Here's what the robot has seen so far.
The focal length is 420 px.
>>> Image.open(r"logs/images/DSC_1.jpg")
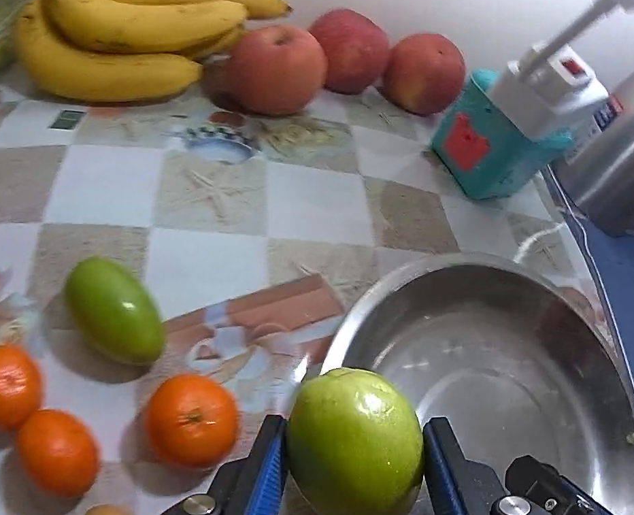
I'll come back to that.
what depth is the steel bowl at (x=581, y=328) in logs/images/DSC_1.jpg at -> It's roughly 23.7 centimetres from the lens.
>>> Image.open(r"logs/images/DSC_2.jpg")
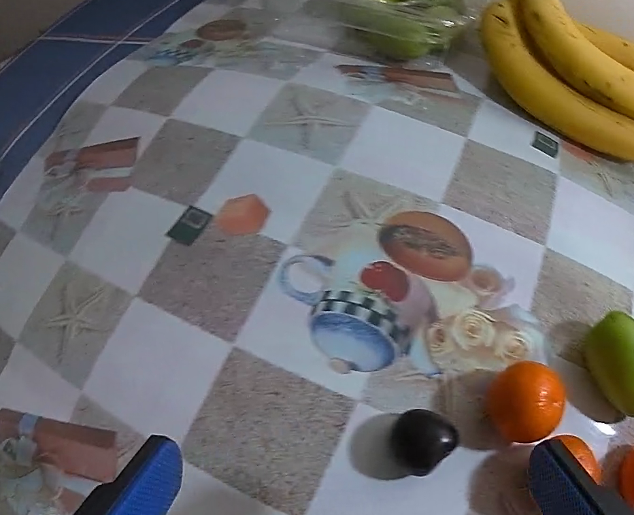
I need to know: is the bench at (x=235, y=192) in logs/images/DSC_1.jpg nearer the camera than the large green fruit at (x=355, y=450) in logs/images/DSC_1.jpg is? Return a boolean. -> false
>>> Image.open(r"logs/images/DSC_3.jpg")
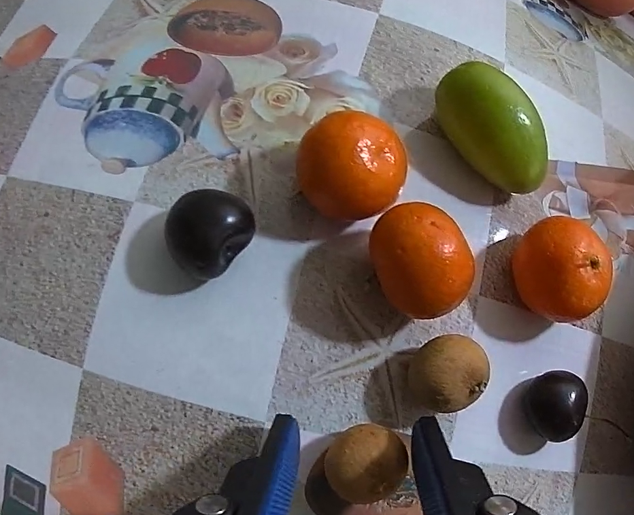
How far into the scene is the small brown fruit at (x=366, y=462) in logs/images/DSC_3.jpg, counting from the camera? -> About 10.8 centimetres from the camera.
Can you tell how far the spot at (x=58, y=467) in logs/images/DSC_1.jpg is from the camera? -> Maybe 11.7 centimetres.
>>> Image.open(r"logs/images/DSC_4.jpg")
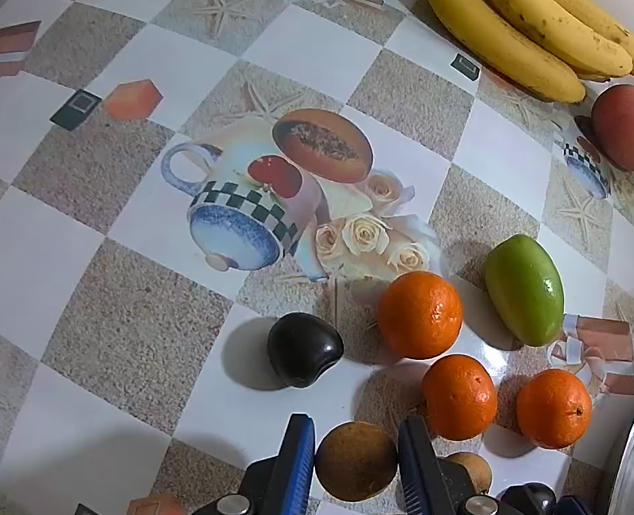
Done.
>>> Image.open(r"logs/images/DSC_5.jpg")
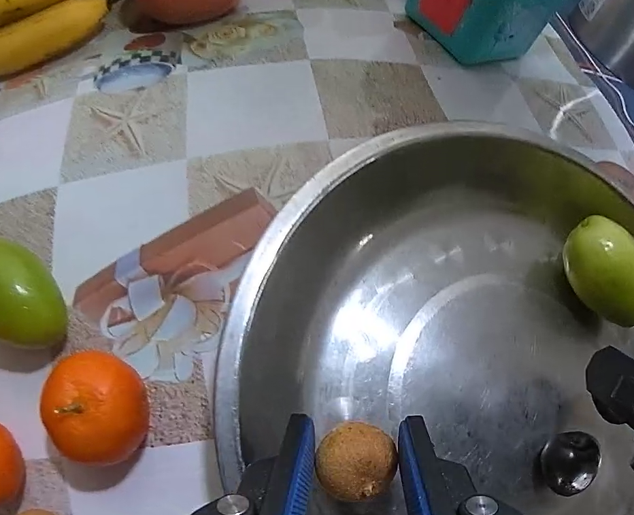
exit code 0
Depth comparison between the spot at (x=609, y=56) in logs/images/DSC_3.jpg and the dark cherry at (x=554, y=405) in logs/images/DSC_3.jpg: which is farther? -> The spot at (x=609, y=56) in logs/images/DSC_3.jpg, by depth.
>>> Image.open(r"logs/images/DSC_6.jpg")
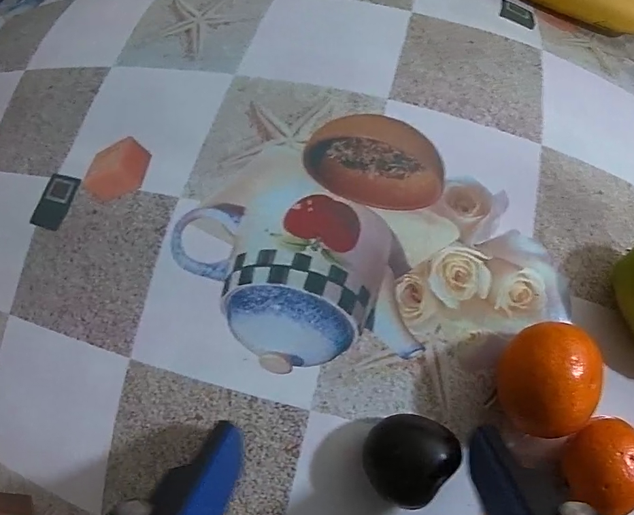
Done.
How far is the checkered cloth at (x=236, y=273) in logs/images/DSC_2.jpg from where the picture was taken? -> Somewhere near 21.8 centimetres.
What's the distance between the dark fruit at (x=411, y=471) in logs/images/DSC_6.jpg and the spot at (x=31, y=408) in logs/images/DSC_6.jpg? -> My estimate is 14.1 centimetres.
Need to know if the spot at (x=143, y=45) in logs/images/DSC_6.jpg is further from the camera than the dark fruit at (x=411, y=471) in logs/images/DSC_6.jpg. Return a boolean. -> true
